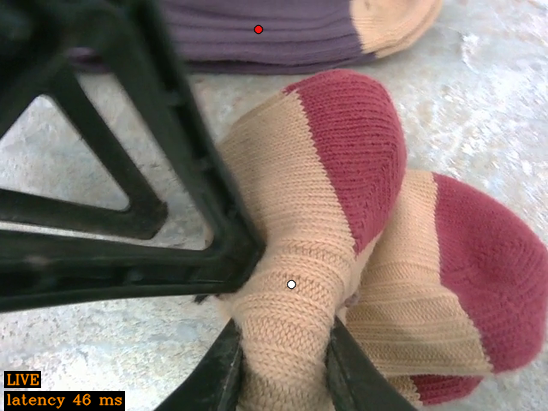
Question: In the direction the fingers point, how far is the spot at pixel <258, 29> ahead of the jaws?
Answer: 12.4 cm

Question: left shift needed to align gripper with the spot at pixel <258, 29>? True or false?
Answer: true

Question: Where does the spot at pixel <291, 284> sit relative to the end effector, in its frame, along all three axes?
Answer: 0.1 cm to the right, 2.6 cm up and 1.3 cm back

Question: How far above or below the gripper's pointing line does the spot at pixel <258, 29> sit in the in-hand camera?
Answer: 7.9 cm up

